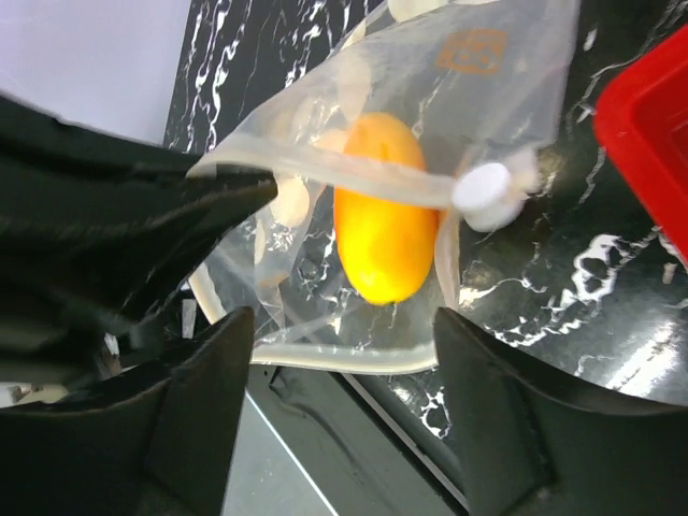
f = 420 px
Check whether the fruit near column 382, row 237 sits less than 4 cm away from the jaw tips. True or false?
False

